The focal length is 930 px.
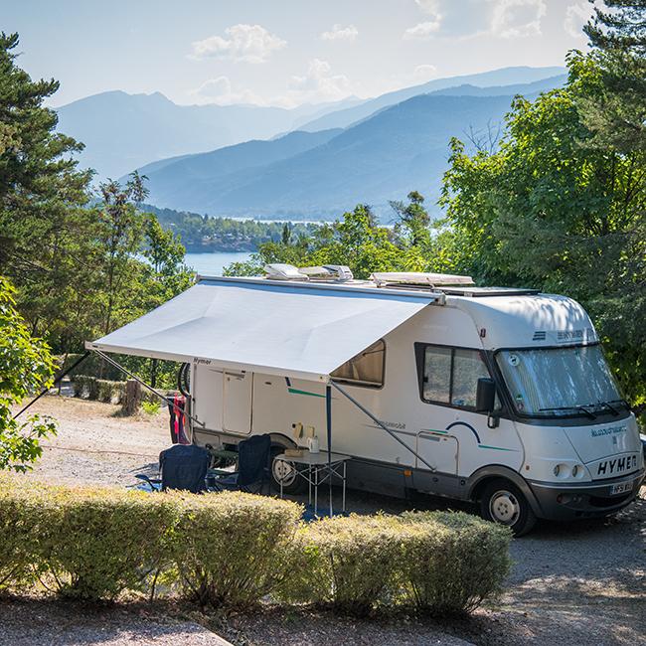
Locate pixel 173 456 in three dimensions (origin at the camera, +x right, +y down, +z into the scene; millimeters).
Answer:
(-1586, 1417, 9906)

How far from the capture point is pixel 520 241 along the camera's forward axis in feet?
47.1

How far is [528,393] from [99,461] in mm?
6596

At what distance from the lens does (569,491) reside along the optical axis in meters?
9.66

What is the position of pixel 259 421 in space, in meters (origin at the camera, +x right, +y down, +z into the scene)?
(-0.81, 1.27, 12.04)

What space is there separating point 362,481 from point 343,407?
35.5 inches

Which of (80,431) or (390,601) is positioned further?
(80,431)

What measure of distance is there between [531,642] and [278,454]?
225 inches

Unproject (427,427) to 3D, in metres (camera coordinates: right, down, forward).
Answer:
(1.18, 1.18, 10.53)

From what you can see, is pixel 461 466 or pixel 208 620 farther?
pixel 461 466

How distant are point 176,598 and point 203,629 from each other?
68cm

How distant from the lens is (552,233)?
45.4 feet

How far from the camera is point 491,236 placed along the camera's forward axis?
1689cm

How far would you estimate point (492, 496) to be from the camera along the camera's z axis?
10.2m

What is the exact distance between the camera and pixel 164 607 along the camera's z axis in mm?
6082

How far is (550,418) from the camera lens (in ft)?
32.1

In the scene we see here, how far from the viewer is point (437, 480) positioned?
10.5 meters

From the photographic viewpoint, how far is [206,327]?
37.0 ft

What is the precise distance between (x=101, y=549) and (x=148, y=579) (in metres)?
0.45

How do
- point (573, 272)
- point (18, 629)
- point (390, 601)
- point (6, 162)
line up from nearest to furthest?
point (18, 629) < point (390, 601) < point (573, 272) < point (6, 162)

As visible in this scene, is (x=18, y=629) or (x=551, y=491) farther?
(x=551, y=491)

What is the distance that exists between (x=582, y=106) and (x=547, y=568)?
7154 millimetres

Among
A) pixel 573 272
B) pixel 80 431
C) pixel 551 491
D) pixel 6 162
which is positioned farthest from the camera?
pixel 6 162
